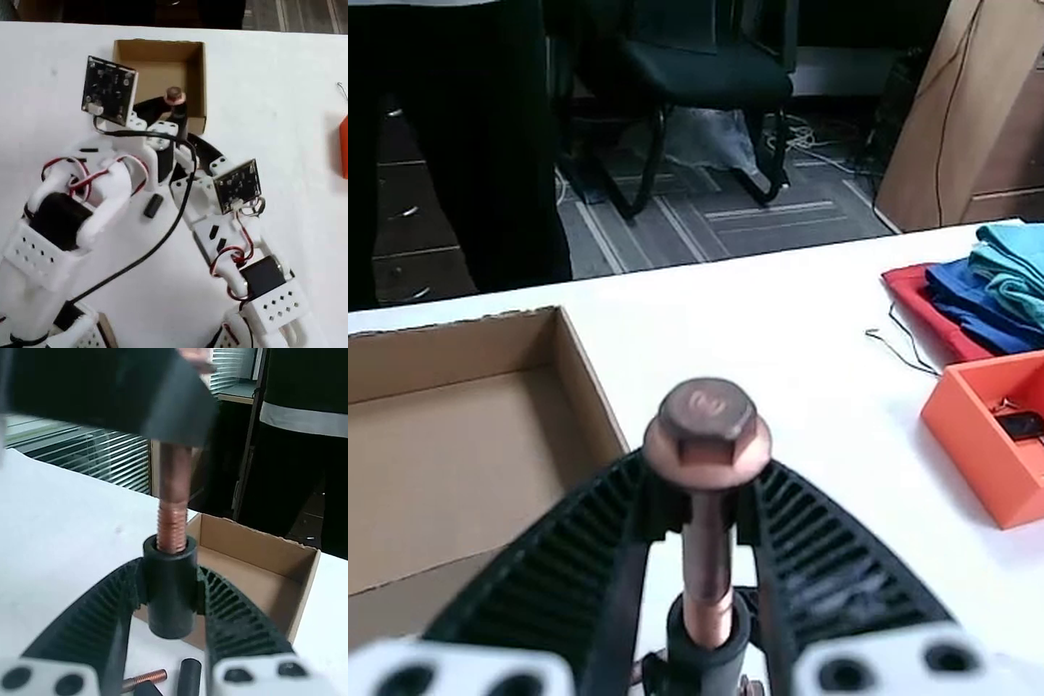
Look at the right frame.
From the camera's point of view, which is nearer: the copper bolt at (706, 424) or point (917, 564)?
the copper bolt at (706, 424)

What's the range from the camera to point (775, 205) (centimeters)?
183.7 cm

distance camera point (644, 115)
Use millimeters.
1915 mm

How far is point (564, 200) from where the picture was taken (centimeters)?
169.0 cm

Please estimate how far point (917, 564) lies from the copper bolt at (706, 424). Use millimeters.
324 mm

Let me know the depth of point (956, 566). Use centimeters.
37.9 cm

